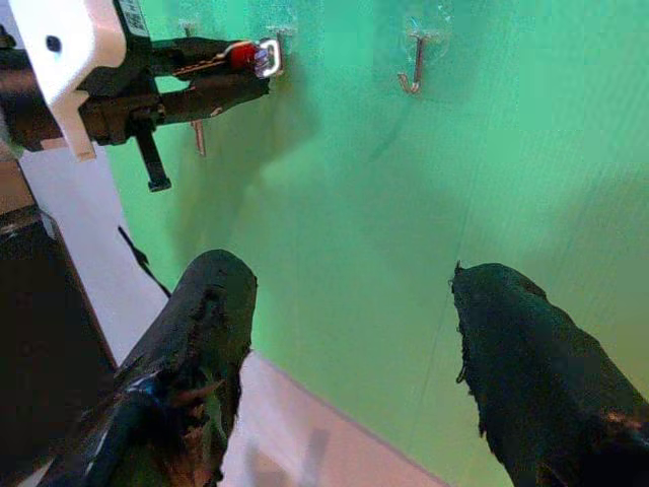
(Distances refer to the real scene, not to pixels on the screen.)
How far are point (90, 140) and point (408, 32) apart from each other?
160mm

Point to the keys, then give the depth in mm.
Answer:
(266, 55), 226 mm

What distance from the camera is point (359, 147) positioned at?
0.772 feet

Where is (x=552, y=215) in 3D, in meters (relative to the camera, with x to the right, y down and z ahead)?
(0.106, -0.011, 0.184)

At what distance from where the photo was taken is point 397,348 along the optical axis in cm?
28.2

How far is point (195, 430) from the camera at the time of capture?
6.3cm

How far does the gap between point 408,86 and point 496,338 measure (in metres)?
0.16

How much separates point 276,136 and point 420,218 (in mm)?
112

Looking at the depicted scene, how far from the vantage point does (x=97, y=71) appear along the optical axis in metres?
0.15

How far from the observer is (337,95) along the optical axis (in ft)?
0.76

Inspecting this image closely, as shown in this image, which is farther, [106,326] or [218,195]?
[106,326]

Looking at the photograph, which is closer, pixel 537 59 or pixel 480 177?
pixel 537 59

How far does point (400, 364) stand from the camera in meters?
0.29

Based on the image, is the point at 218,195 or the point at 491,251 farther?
the point at 218,195

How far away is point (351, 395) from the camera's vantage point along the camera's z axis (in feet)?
1.12

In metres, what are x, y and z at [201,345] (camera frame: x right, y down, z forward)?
(-0.020, 0.017, 0.067)

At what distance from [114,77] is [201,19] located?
14.5 centimetres

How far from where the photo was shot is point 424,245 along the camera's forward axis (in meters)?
0.23
